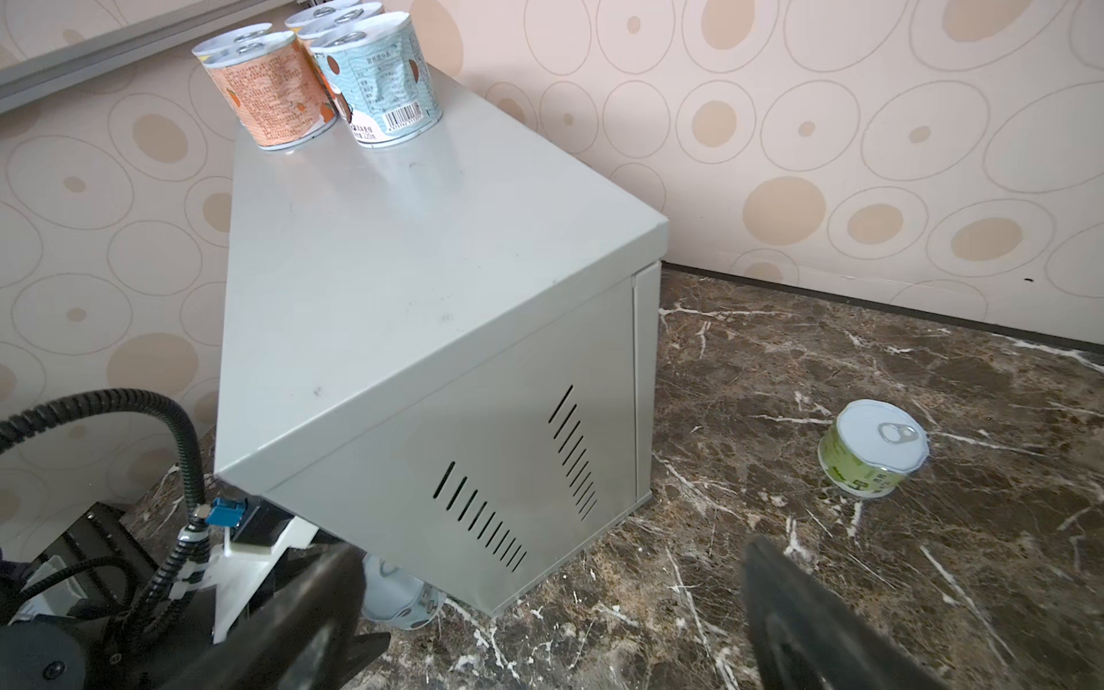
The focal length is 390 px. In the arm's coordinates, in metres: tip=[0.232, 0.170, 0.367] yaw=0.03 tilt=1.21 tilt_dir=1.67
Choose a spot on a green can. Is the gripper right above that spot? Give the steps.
Green can: pixel (871, 449)
Spot straight below the gripper: (619, 671)
Gap right in the picture ≈ 0.270 m
Gap up in the picture ≈ 0.152 m
Picture right, in the arm's axes = (cos(yaw), sin(yaw)) = (cos(0.03), sin(0.03)) = (1.000, 0.030)
Picture up, in the arm's axes = (-sin(yaw), cos(yaw)) = (-0.030, 1.000)
Move = gap right × picture right + gap up × picture up = 0.270 × (1.000, 0.030) + 0.152 × (-0.030, 1.000) = (0.265, 0.160) m
Target = tip + move = (0.232, 0.170) + (0.265, 0.160) = (0.497, 0.330) m
Length of the move = √(0.265² + 0.160²) = 0.310 m
Lined up (within 0.02 m)? 0.310 ≥ 0.02, so no
